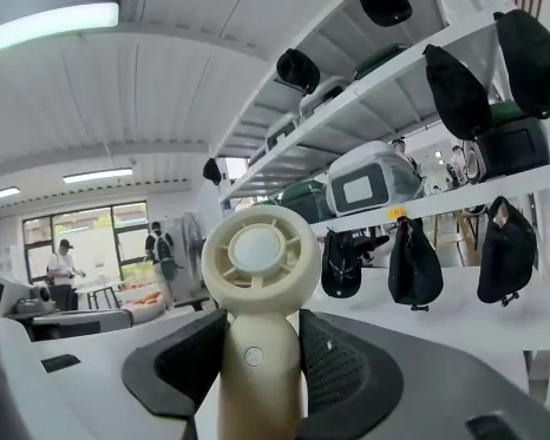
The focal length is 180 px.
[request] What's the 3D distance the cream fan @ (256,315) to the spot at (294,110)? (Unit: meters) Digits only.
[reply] 1.399
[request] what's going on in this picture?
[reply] a gripper is holding a cream handheld object with a round, spoked head in a bright white room with shelves of bags and cases and a couple of people in the background.
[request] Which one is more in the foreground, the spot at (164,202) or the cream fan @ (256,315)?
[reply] cream fan @ (256,315)
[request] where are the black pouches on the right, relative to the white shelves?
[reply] hanging from the shelf edges
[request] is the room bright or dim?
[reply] bright
